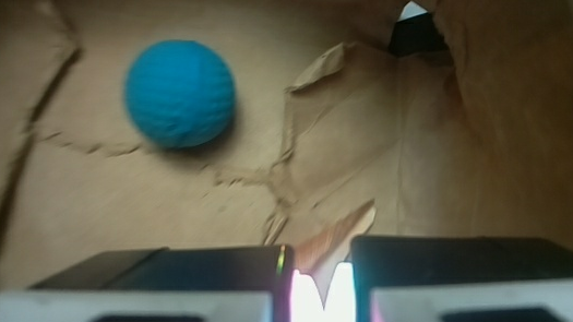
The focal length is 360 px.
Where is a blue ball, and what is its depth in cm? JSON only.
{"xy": [179, 85], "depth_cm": 12.1}
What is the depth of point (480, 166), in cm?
14.2
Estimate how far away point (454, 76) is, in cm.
15.2
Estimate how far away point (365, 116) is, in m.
0.164
